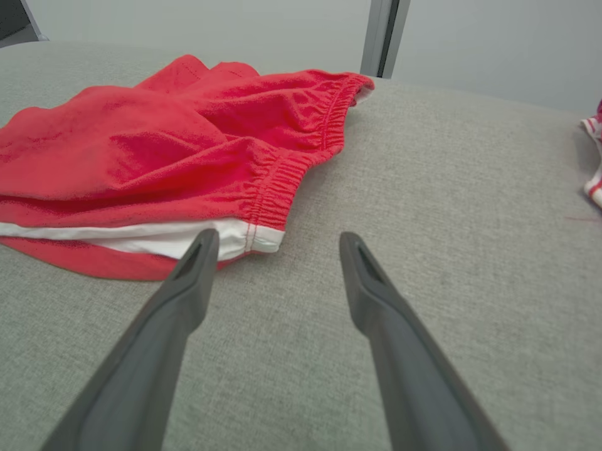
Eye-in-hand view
Query: Could you estimate how much farther pixel (528, 159) is from the camera than pixel (291, 195)? I need it in centimetres. Tell me briefly.
Result: 9.3 cm more distance.
Query: Where along the depth axis is the elastic waistband @ (289, 175), counting from the camera? I need it in centimetres. Tell me briefly.
Result: 15.2 cm, roughly.
Query: Check if pixel (236, 129) is closer to camera than pixel (535, 368). (yes/no)
Result: no
Query: Find the distance between pixel (141, 259) and the camera. I need it in centimetres. Tell me briefly.
Result: It's roughly 15.4 cm from the lens.
Query: distance from camera to pixel (99, 203)? I need it in centimetres. Tell me briefly.
Result: I'd estimate 15.2 cm.
